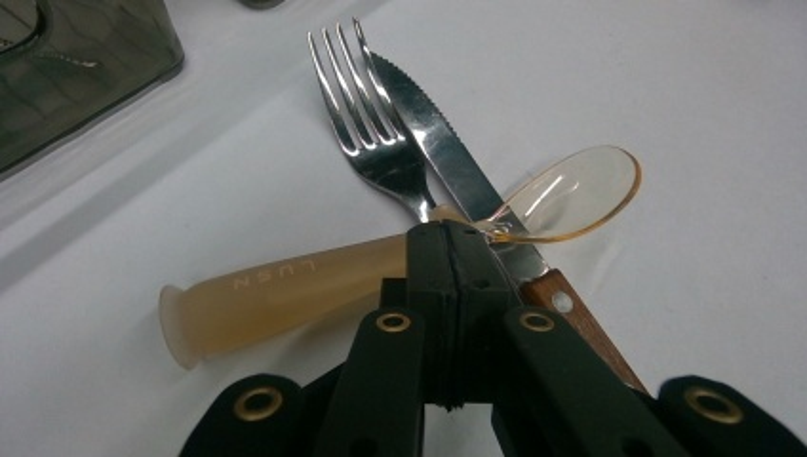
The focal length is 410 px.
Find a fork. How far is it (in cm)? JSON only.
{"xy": [381, 153], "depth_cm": 13.8}
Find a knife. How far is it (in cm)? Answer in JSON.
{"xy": [541, 282], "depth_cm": 11.5}
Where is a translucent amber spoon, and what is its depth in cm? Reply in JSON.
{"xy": [223, 315], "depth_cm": 10.4}
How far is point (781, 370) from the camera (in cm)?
12.0
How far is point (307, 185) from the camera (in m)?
0.13
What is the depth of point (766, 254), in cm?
14.0
